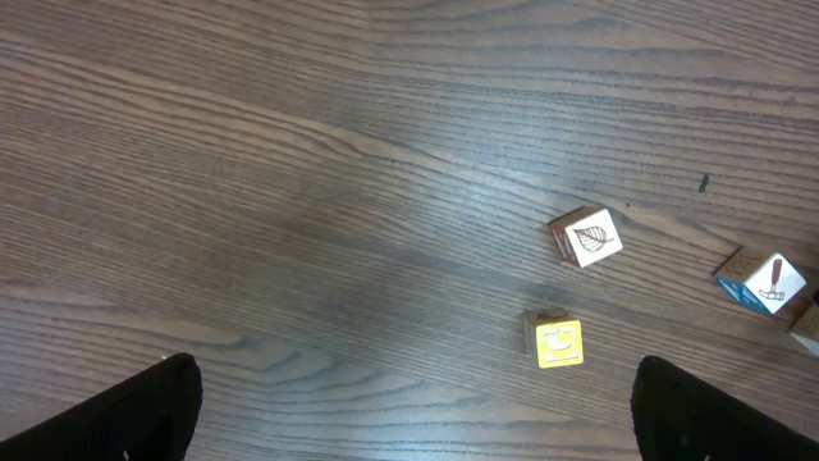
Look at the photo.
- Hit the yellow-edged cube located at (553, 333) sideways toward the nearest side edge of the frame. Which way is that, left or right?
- right
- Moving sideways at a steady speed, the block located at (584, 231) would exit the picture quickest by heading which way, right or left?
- right
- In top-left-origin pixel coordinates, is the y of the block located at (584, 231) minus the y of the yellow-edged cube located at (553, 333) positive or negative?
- negative
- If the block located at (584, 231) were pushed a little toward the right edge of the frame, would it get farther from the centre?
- yes
